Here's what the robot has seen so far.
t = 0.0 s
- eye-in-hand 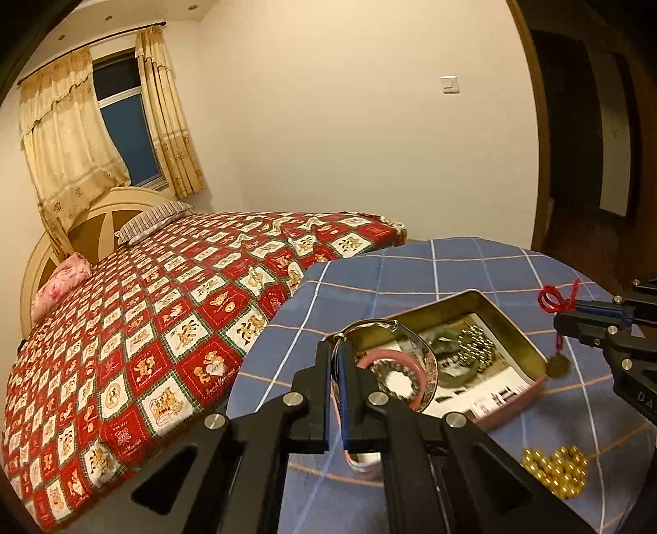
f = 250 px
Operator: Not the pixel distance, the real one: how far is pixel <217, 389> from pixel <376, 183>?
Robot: approx. 1515 mm
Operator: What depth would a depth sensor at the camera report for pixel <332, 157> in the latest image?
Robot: approx. 1602 mm
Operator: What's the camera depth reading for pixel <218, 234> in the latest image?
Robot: approx. 893 mm
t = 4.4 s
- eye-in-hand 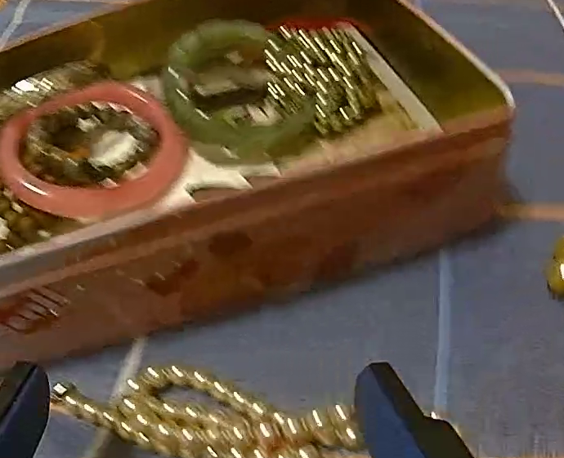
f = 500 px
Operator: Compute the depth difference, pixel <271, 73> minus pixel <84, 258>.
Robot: approx. 81 mm
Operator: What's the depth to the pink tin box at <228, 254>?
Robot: approx. 137 mm
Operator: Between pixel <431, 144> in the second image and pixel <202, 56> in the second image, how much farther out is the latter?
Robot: approx. 78 mm
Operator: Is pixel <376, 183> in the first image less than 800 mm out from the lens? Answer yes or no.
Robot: no
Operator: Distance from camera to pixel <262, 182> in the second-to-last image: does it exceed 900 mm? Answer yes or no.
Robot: yes
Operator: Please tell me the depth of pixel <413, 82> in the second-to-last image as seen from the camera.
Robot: approx. 985 mm
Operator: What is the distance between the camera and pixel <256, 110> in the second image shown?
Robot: approx. 223 mm
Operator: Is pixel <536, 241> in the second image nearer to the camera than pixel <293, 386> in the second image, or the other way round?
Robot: pixel <293, 386> in the second image
